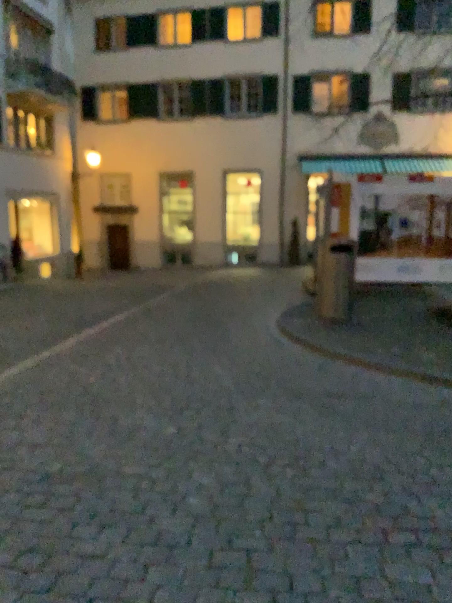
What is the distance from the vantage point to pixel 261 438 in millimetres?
3441

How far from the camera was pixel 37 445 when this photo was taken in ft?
10.9

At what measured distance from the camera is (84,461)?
3.08m

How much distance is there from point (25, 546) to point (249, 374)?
280 centimetres

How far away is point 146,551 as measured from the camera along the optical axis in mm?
2234

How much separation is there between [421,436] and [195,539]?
6.18ft

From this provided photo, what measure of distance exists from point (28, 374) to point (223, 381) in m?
1.90

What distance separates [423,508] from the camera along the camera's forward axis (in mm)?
2566

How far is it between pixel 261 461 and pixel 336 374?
1.93 meters

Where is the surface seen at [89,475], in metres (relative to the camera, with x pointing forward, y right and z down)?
(2.90, -0.77, 1.03)

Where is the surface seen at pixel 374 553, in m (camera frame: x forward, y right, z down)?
(2.22, 0.65, 1.12)

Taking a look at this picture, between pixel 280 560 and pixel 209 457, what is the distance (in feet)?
3.45

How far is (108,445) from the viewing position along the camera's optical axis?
3307 mm

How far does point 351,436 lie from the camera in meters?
3.47

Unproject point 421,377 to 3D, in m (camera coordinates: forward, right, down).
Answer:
(4.69, 1.80, 0.75)

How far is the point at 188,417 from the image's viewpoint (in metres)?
3.81

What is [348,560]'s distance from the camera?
2172mm
